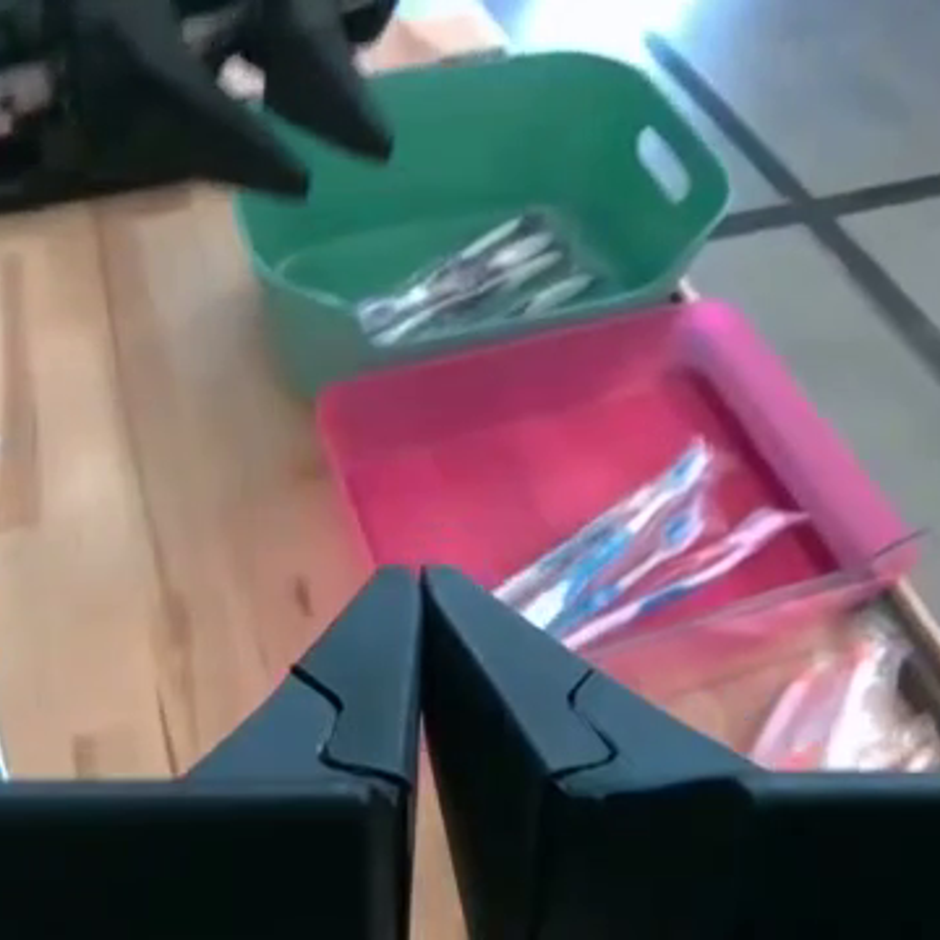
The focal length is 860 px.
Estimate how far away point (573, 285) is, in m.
0.573
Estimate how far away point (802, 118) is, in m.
2.136
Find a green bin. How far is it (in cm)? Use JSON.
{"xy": [547, 131], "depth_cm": 57.5}
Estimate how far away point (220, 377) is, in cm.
54.3
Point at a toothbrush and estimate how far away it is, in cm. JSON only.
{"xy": [766, 523], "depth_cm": 45.9}
